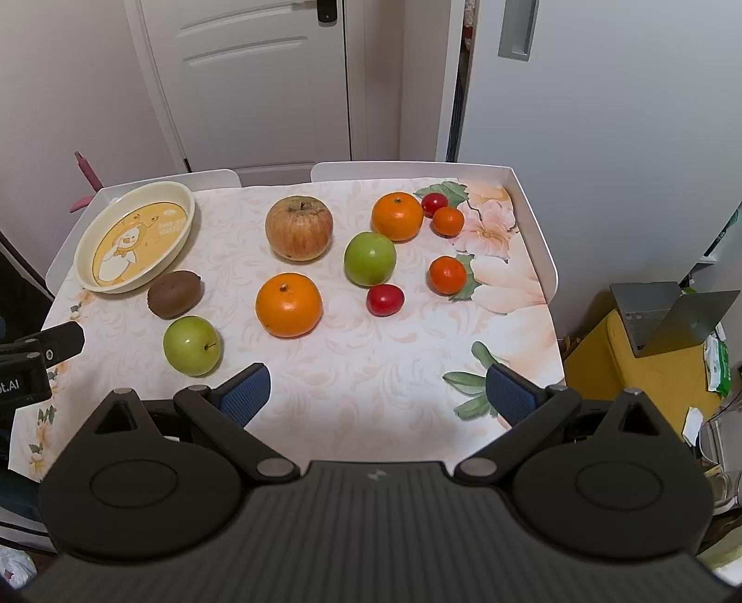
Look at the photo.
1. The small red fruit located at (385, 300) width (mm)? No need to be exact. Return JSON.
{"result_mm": 36}
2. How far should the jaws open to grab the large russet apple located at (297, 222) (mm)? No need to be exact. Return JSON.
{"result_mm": 72}
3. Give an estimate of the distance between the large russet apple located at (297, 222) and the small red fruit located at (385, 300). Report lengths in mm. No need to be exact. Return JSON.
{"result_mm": 116}
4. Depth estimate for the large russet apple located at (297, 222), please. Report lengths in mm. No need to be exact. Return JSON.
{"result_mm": 337}
